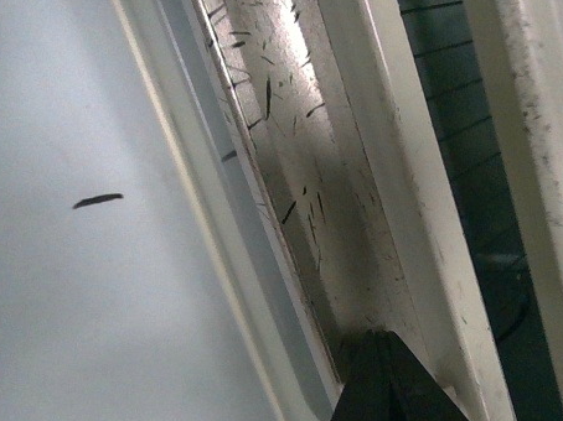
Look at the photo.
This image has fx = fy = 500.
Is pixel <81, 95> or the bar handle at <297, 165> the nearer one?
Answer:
The bar handle at <297, 165>.
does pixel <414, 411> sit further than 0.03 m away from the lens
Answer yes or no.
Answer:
Yes.
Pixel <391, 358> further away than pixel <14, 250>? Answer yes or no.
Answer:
No.
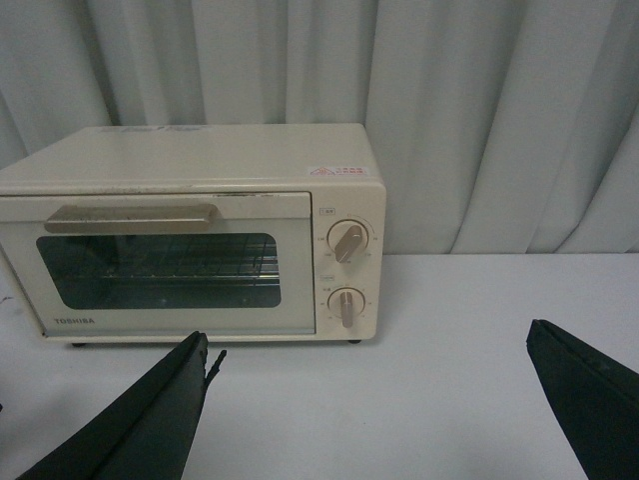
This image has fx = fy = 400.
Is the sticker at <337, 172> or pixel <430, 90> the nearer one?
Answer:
The sticker at <337, 172>.
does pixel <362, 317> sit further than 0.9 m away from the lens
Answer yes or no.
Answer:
No.
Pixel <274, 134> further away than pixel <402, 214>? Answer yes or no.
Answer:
No.
